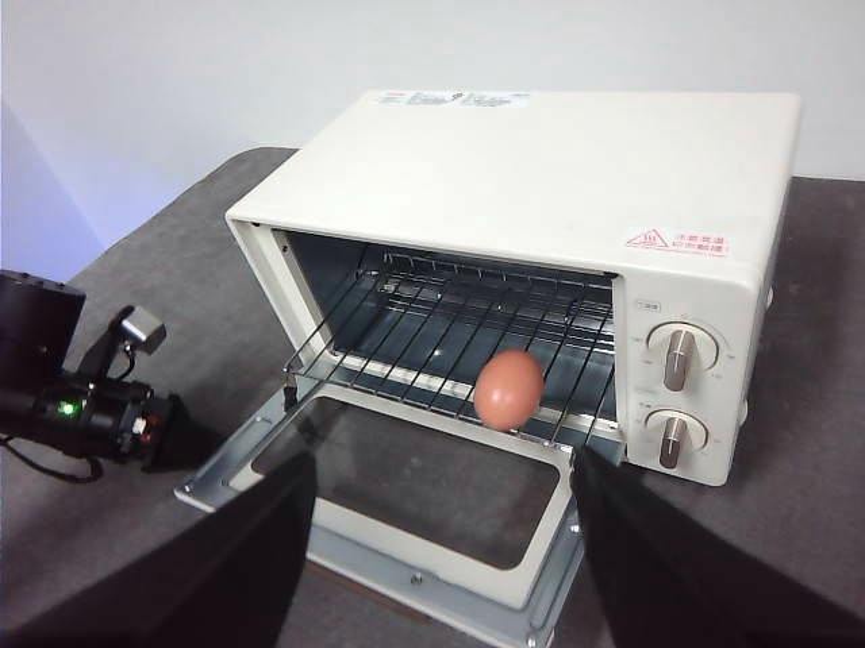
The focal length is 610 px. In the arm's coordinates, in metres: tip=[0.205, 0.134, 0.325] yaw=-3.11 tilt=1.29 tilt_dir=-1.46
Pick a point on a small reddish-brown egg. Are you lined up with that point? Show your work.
Small reddish-brown egg: at (510, 389)
Where the gripper would land if lowered vertically: below the image
Offset right in the image ≈ -0.002 m
Offset up in the image ≈ 0.216 m
Image right, in the arm's axes = (cos(yaw), sin(yaw)) = (cos(-3.11), sin(-3.11)) = (-1.000, -0.032)
Image up, in the arm's axes = (-sin(yaw), cos(yaw)) = (0.032, -1.000)
Move = offset right × image right + offset up × image up = -0.002 × (-1.000, -0.032) + 0.216 × (0.032, -1.000) = (0.009, -0.216) m
Target = tip + move = (0.205, 0.134) + (0.009, -0.216) = (0.214, -0.082) m
Distance to move = √(0.009² + (-0.216)²) = 0.216 m
Lined up (within 0.02 m)? 0.216 ≥ 0.02, so no
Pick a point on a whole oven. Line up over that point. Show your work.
Whole oven: at (568, 162)
Where the gripper would land if lowered vertically: below the image
Offset right in the image ≈ 0.064 m
Offset up in the image ≈ 0.304 m
Image right, in the arm's axes = (cos(yaw), sin(yaw)) = (cos(-3.11), sin(-3.11)) = (-1.000, -0.032)
Image up, in the arm's axes = (-sin(yaw), cos(yaw)) = (0.032, -1.000)
Move = offset right × image right + offset up × image up = 0.064 × (-1.000, -0.032) + 0.304 × (0.032, -1.000) = (-0.054, -0.306) m
Target = tip + move = (0.205, 0.134) + (-0.054, -0.306) = (0.151, -0.172) m
Distance to move = √((-0.054)² + (-0.306)²) = 0.311 m
Lined up before the move (within 0.02 m)? 0.311 ≥ 0.02, so no
